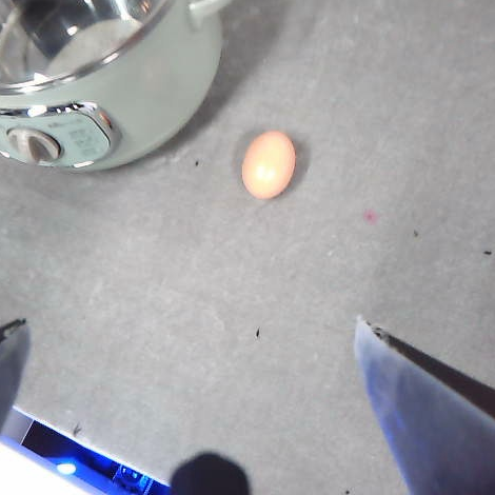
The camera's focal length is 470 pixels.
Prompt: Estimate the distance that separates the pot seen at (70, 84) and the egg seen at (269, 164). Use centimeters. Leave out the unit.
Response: 16.2

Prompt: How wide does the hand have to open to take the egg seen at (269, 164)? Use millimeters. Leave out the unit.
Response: 44

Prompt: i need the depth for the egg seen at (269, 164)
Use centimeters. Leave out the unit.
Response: 38.4

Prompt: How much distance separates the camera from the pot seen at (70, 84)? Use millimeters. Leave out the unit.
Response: 327

